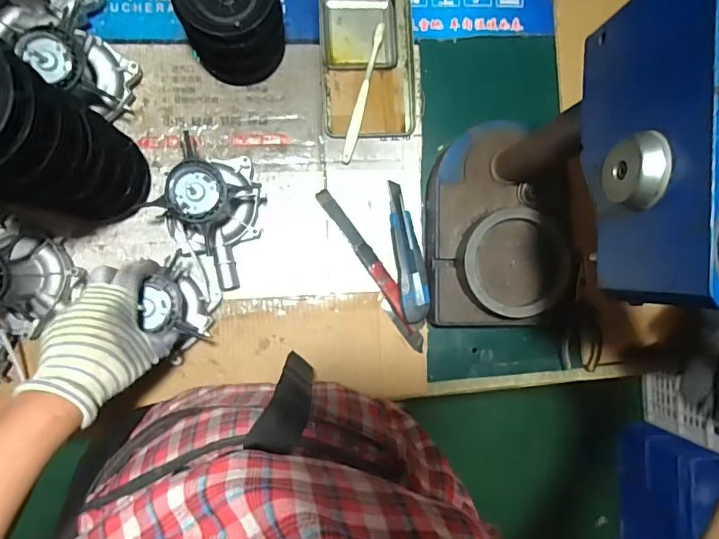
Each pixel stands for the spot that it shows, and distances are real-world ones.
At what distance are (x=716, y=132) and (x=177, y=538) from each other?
32.9 centimetres

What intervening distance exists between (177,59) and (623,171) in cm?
52.7

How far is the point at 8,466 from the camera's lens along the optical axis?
330 mm

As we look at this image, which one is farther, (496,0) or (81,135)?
(496,0)

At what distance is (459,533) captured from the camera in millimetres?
201

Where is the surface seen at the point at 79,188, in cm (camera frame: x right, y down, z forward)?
(-25.2, -7.3, 42.4)

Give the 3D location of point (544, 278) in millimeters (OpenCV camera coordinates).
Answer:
(221, 11, 561)

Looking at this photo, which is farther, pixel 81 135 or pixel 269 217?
pixel 269 217

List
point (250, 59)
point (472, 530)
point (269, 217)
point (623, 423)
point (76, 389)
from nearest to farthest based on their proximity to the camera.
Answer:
1. point (472, 530)
2. point (76, 389)
3. point (250, 59)
4. point (269, 217)
5. point (623, 423)

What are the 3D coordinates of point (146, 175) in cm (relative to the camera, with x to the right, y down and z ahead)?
(-25.0, -11.0, 55.1)

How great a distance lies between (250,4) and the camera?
47.5 centimetres

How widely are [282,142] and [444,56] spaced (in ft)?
0.809

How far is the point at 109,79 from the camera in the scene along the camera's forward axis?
552 millimetres

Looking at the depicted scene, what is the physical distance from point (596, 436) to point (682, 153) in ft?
4.596

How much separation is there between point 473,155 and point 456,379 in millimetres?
290

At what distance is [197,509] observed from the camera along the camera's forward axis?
210 millimetres

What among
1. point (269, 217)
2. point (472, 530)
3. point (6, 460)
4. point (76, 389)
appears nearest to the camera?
point (472, 530)

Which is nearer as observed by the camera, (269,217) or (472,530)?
(472,530)

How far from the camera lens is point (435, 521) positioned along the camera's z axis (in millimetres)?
204

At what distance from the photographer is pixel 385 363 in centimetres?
60.5

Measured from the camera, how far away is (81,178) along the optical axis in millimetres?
415

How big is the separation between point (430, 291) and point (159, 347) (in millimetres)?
316

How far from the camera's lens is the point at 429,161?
61.5 cm
